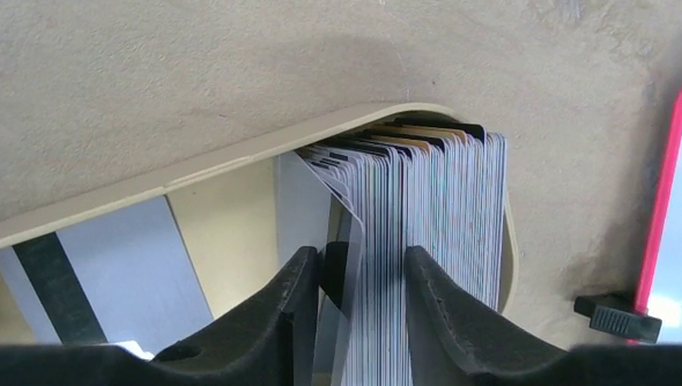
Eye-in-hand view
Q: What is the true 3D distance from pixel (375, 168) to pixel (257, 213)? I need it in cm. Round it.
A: approx. 7 centimeters
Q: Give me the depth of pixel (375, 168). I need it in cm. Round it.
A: approx. 14 centimeters
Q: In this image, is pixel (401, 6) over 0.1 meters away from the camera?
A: yes
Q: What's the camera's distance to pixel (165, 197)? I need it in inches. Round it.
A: approx. 7 inches
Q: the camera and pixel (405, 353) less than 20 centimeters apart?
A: yes
